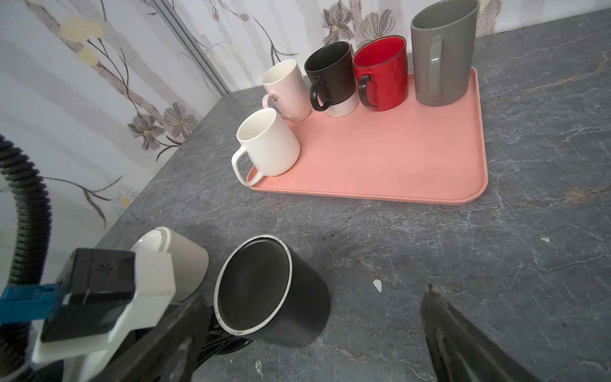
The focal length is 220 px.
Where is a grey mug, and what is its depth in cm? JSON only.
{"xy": [436, 41], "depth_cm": 27.8}
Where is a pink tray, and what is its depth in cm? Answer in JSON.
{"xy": [408, 153], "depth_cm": 32.2}
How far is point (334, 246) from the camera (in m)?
0.287
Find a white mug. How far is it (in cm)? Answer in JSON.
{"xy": [266, 138], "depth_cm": 35.2}
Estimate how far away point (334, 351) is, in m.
0.220
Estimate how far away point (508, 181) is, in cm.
24.8
